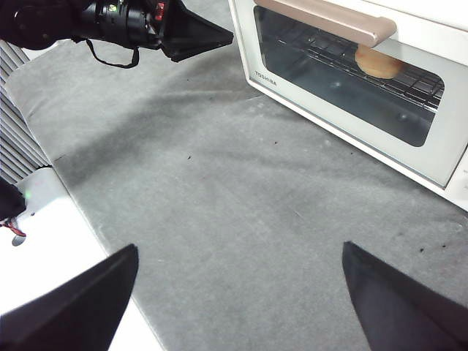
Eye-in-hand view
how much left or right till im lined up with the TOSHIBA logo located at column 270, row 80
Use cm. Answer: right by 4.3 centimetres
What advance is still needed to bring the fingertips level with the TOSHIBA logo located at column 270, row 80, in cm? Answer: 37.0 centimetres
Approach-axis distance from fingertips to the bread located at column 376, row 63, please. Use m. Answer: 0.250 metres
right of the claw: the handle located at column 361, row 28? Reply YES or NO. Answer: YES
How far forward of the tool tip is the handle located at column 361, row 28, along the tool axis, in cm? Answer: 16.6 centimetres
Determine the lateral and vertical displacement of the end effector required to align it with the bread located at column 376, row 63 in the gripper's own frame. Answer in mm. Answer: right by 138 millimetres, up by 55 millimetres
